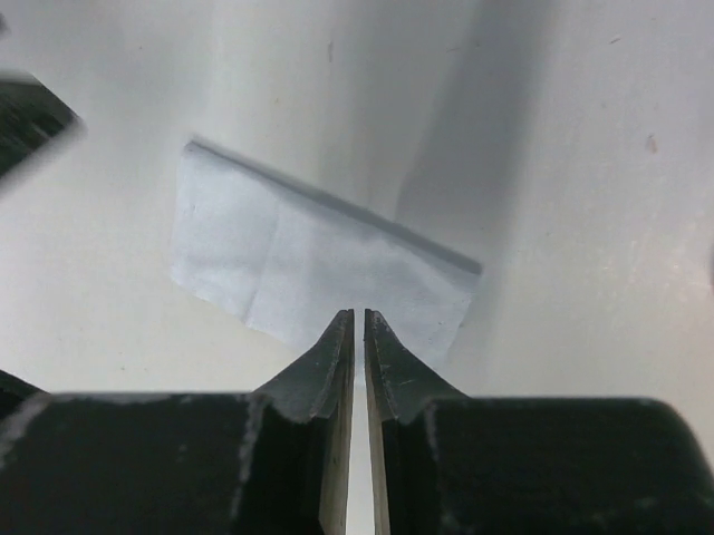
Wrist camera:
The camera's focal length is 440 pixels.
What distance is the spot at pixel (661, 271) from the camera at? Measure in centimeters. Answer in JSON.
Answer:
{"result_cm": 14.0}
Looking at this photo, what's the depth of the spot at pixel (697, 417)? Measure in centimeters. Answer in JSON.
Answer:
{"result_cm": 14.6}
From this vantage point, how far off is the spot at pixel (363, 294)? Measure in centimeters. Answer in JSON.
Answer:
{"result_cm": 18.0}
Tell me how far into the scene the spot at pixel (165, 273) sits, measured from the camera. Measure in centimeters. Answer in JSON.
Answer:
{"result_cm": 21.6}
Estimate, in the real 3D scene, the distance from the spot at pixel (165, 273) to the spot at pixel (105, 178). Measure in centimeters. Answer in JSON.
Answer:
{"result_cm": 5.6}
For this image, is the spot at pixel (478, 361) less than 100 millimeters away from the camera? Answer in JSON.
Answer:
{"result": false}
